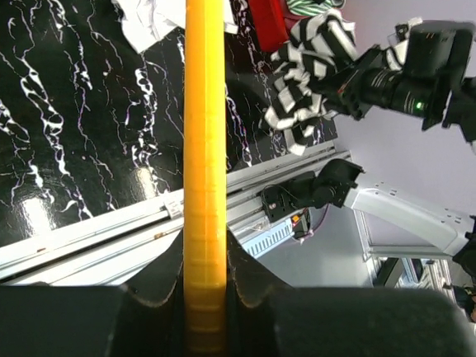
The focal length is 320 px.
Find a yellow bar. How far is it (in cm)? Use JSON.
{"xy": [205, 135], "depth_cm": 8.2}
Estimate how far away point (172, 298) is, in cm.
7.5
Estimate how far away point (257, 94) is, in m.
0.690
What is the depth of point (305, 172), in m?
0.767
